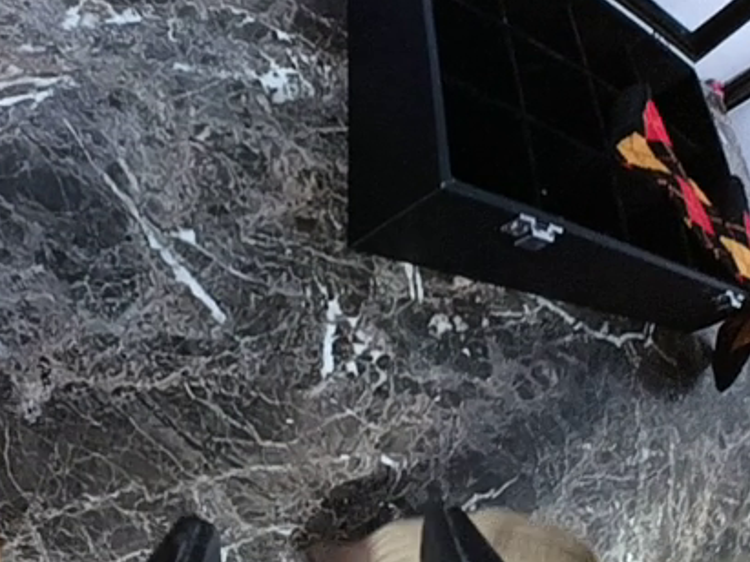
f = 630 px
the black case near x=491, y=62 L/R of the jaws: right
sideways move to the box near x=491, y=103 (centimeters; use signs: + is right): +10.2
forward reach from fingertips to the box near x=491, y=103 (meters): 0.273
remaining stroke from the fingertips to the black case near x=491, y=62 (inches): 13.0
